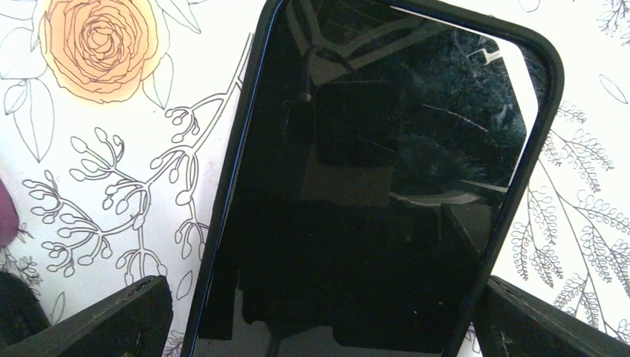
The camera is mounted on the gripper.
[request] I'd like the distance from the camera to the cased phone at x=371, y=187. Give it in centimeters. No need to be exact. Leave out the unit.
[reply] 9
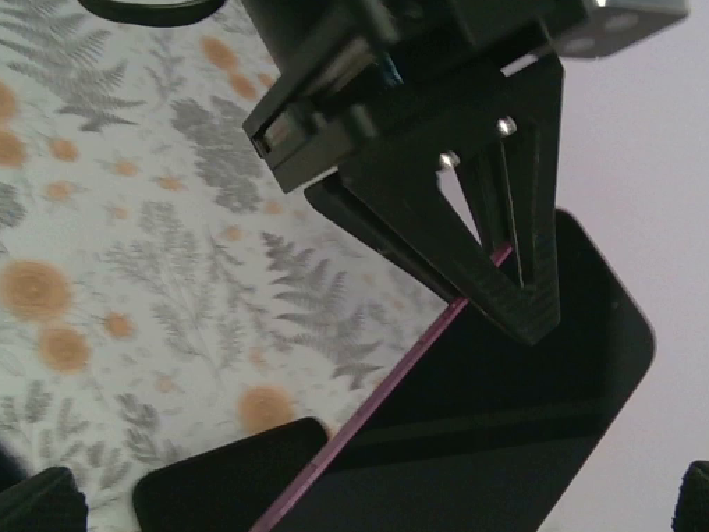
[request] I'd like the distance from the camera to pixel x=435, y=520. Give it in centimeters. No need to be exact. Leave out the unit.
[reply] 17
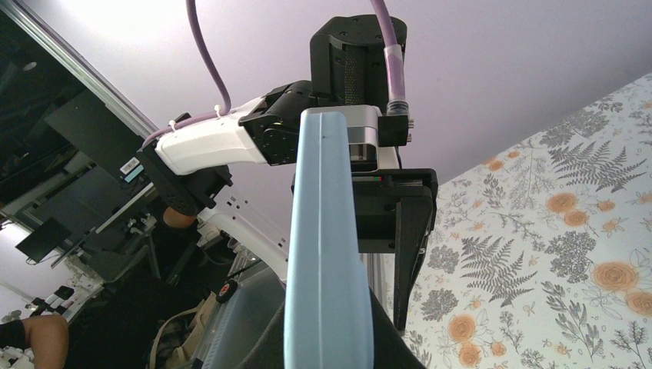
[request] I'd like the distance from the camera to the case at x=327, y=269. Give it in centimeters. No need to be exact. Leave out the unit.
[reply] 7
